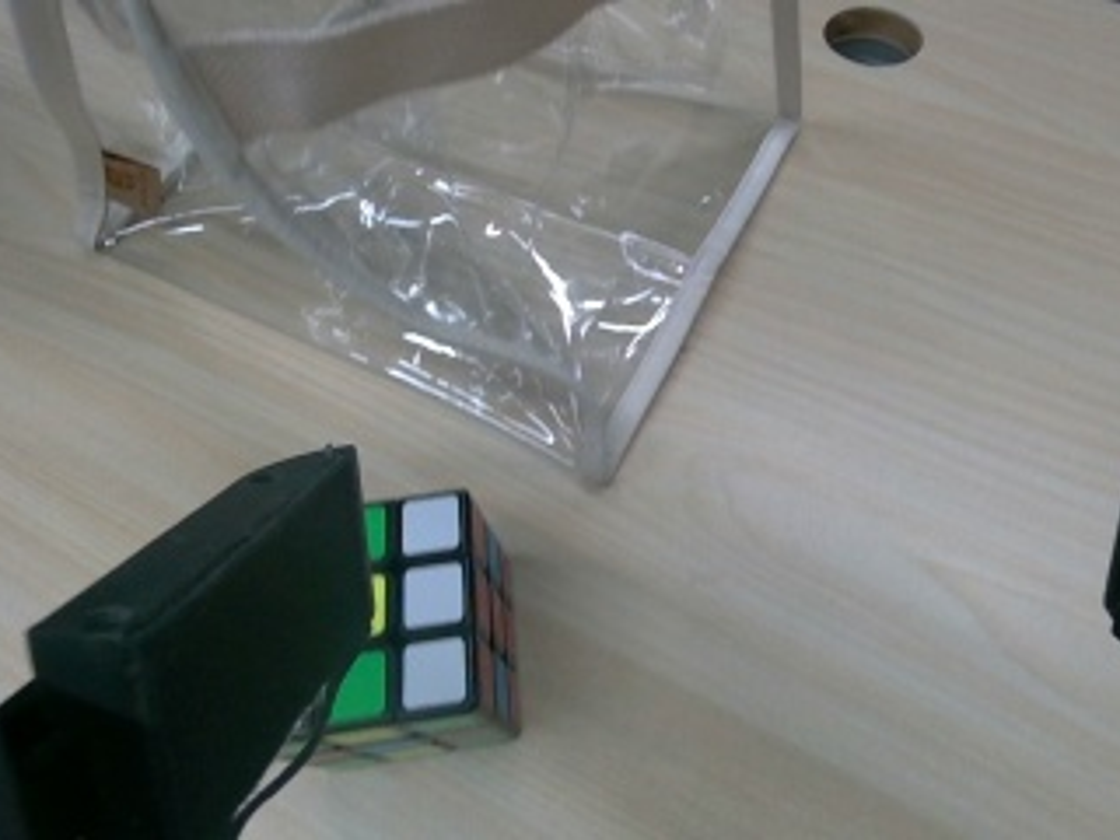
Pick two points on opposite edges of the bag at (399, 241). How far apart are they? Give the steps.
Actual size ~ 27.1 cm
Edges: (85, 241), (733, 241)
Size in the image = 733 - 85 = 648 px
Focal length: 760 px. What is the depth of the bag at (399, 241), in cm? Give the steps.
Distance from the camera = focal length * actual size / size in the image = 760 * 27.1 / 648 = 31.8 cm
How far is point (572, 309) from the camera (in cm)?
29.8
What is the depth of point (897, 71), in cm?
36.9
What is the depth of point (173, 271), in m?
0.309
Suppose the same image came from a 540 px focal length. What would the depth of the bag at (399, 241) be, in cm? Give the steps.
Distance from the camera = focal length * actual size / size in the image = 540 * 27.1 / 648 = 22.6 cm
